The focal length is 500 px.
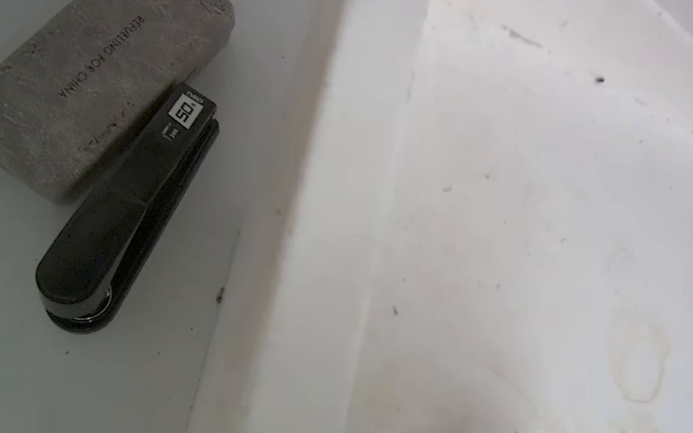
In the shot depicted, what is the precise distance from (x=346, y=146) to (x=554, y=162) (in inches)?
2.91

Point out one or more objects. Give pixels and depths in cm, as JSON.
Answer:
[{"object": "black stapler", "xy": [128, 219], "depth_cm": 28.8}, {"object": "grey case", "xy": [90, 73], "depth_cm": 32.6}]

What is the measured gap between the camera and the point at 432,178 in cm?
12.3

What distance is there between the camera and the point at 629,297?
13.7 cm

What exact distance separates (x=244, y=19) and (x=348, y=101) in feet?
1.102

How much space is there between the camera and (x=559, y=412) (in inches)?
4.75

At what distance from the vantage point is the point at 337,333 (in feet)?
0.276

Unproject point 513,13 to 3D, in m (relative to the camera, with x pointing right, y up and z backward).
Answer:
(0.045, 0.050, -0.139)

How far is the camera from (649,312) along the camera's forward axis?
138mm

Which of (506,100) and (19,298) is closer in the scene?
(506,100)

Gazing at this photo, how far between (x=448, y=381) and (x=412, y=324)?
0.051 feet

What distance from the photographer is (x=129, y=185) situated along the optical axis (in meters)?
0.298

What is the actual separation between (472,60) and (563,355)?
7.7cm

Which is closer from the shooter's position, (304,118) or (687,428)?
(304,118)

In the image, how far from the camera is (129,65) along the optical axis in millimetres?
334

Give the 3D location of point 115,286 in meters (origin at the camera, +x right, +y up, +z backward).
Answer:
(-0.135, -0.042, -0.317)

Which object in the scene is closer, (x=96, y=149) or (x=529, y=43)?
(x=529, y=43)

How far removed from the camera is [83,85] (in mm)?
323
